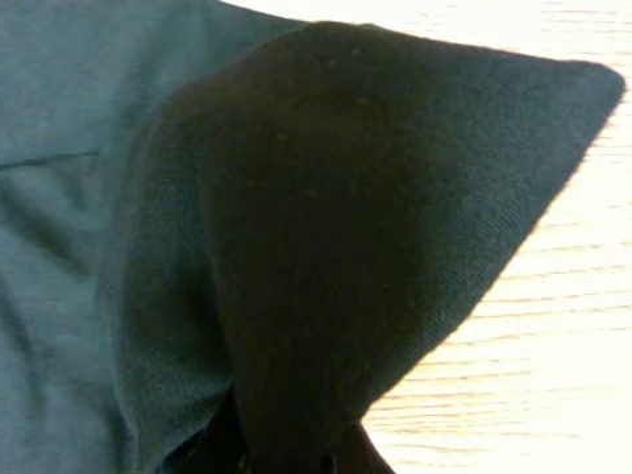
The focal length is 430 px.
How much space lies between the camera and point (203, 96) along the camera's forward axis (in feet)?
0.493

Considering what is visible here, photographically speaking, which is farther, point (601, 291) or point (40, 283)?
point (601, 291)

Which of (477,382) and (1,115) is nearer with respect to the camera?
(1,115)

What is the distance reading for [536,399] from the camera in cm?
21.5

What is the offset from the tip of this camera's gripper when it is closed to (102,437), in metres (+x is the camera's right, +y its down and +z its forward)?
(-0.089, 0.056, 0.090)

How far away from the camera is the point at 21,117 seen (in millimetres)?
152

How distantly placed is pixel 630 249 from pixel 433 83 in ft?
0.408

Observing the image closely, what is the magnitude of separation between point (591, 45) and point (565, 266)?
0.092 m

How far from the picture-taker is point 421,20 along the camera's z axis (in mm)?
165

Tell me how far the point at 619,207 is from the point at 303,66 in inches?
5.92

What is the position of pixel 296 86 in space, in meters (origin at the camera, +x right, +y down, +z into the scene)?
(-0.007, -0.054, 0.153)

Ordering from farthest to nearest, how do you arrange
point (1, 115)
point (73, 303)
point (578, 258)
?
point (578, 258) > point (73, 303) > point (1, 115)

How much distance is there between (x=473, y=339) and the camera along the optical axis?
0.202 meters

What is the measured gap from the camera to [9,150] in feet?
0.508

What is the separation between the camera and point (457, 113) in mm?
150

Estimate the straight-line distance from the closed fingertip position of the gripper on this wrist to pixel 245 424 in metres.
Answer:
0.028

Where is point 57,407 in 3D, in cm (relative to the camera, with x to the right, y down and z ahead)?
(-11.4, 7.5, 17.9)

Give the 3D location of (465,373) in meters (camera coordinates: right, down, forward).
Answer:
(0.070, 0.064, 0.206)

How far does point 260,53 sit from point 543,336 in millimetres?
177

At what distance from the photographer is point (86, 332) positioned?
0.173 m

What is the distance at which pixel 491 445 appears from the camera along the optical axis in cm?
21.9

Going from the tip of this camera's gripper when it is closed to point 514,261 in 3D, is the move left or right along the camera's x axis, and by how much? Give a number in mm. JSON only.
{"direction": "right", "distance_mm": 94}

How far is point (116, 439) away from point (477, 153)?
7.51 inches

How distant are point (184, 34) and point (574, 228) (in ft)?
0.593

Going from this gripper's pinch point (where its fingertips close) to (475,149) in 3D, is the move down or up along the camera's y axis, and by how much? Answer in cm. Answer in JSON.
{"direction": "up", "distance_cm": 6.4}

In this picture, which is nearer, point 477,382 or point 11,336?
point 11,336

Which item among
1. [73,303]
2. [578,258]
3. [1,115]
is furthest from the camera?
[578,258]
